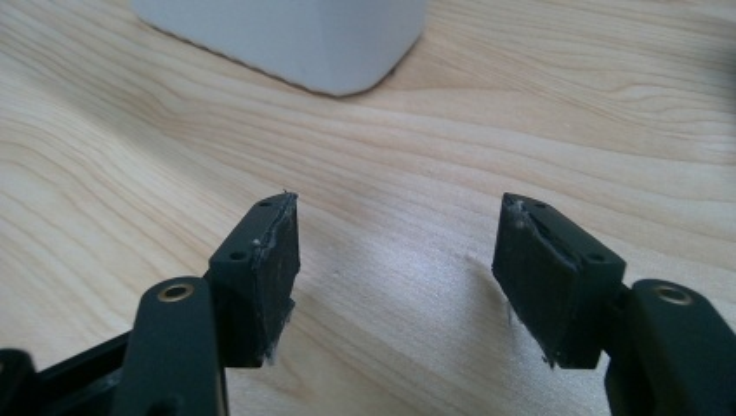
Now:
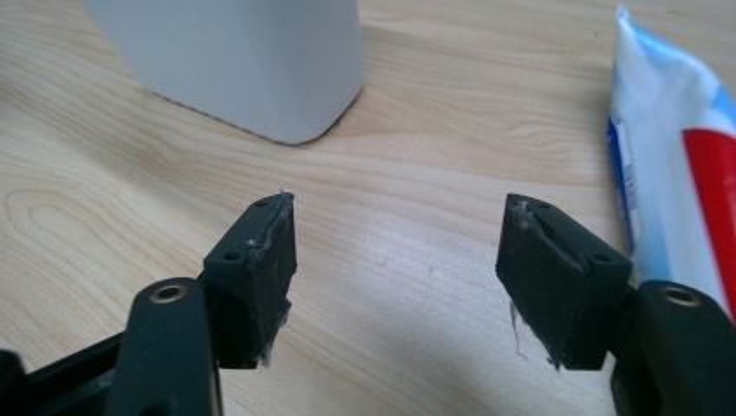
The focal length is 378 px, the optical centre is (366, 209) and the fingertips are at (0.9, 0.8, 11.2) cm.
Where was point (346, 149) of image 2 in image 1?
[406, 106]
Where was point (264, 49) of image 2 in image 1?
out of view
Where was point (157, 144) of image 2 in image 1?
[156, 89]
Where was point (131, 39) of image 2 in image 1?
out of view
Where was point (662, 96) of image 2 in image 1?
out of view
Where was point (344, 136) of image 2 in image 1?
[402, 89]
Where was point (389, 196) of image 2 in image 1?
[467, 167]
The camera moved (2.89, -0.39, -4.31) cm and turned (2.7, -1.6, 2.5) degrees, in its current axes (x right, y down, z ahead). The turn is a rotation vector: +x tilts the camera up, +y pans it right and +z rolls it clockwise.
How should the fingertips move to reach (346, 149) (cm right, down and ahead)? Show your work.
Match in image 1: (406, 106)
Lens distortion: small
Corrected for the turn = (406, 106) rotated by (-2.7, 1.6, -2.5) degrees = (412, 123)
Disparity in x = 412 − 346 = 66 px
Pixels from centre = 412 − 366 = 46 px
Depth = (focal length × move right − pixels from centre × move ahead) ÷ disparity = (378 × 2.89 − 46 × (-4.31)) ÷ 66 = (1092.42 − (-198.26)) ÷ 66 = 1290.68 ÷ 66 = 19.6 cm
Right of the camera = (x − centre x) × depth ÷ focal length = (346 − 366) × 19.6 ÷ 378 = -1.0 cm
Down from the camera = (y − centre y) × depth ÷ focal length = (149 − 209) × 19.6 ÷ 378 = -3.1 cm
Offset = (right, down, depth) − fingertips = (-1.0, -3.1, 19.6) − (0.9, 0.8, 11.2) = (-1.9, -3.9, 8.4) cm
Is that point where the fingertips would close? no
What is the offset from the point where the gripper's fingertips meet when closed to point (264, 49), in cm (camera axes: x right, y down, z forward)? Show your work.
Match in image 1: out of view, so can't triangulate
Estimated depth ≈ 14.8 cm
Right of the camera = (x − centre x) × depth ÷ focal length = (264 − 366) × 14.8 ÷ 378 = -4.0 cm
Down from the camera = (y − centre y) × depth ÷ focal length = (49 − 209) × 14.8 ÷ 378 = -6.3 cm
Offset = (right, down, depth) − fingertips = (-4.0, -6.3, 14.8) − (0.9, 0.8, 11.2) = (-4.9, -7.1, 3.6) cm
Is that point where the fingertips would close? no
